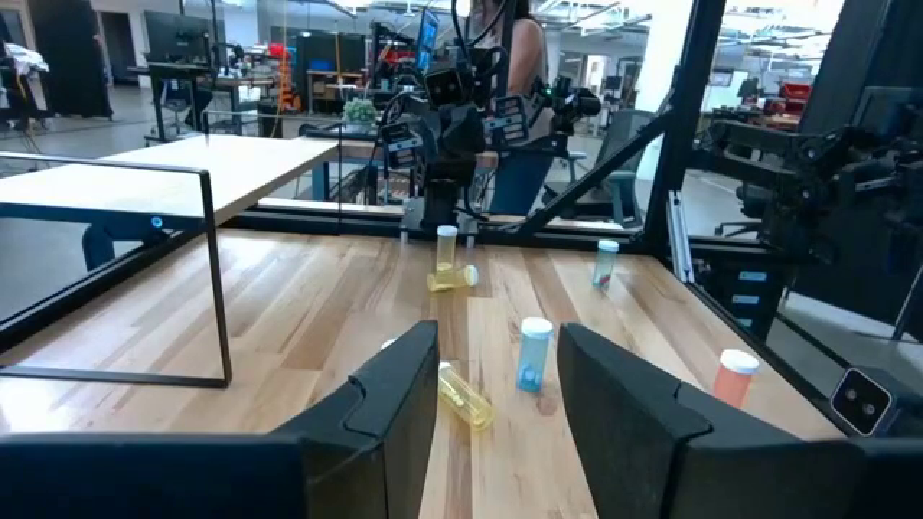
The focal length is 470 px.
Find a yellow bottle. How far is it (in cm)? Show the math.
Position in the image: (459, 278)
Endpoints: (427, 282), (478, 274)
Span in pixels = √((478 - 427)² + (282 - 274)²) = 52 px
Real span ≈ 6.5 cm
Depth = focal length × real span / span in pixels = 470 × 6.5 / 52 = 58.8 cm
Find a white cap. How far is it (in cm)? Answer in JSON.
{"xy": [739, 361], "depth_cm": 36.4}
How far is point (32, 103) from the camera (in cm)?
409.9
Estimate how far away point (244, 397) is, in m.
0.37
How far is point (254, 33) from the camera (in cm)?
416.7
